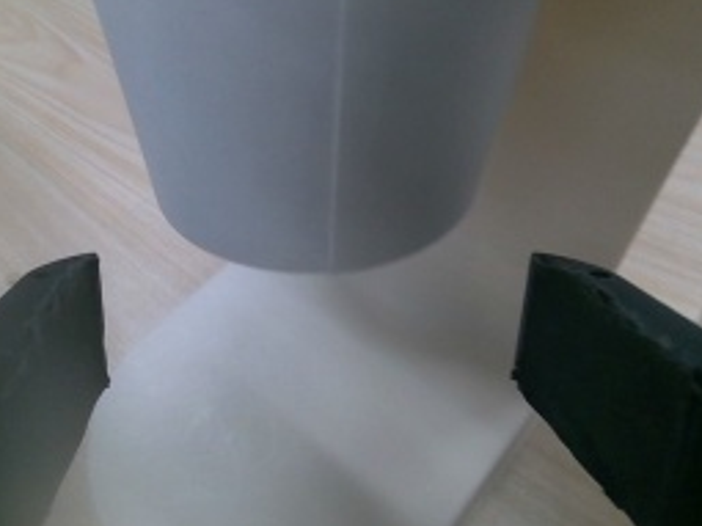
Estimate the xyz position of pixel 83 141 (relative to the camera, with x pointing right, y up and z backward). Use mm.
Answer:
(-124, 57, -263)

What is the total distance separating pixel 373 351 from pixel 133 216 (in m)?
0.113

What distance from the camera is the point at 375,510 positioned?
0.152 meters

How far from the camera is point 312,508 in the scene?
0.151 meters

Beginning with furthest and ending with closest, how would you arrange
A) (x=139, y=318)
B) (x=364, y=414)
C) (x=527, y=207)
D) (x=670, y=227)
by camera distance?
(x=670, y=227) > (x=139, y=318) > (x=364, y=414) > (x=527, y=207)

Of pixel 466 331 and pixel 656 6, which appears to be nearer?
pixel 656 6

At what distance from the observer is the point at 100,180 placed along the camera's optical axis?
24.5 cm

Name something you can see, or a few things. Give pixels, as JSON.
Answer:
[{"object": "lowest cup", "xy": [326, 89]}]

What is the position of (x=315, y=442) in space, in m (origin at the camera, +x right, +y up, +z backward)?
(-0.010, -0.049, -0.163)

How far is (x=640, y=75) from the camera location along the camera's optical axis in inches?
4.60

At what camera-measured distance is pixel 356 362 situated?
183mm

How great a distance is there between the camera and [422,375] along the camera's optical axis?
0.181 metres

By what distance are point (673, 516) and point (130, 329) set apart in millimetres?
161

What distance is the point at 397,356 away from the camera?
0.607 feet

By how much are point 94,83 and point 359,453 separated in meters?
0.243

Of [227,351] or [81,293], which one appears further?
[227,351]

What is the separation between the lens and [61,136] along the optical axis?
26.6 cm

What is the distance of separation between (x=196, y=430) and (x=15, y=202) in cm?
14.0
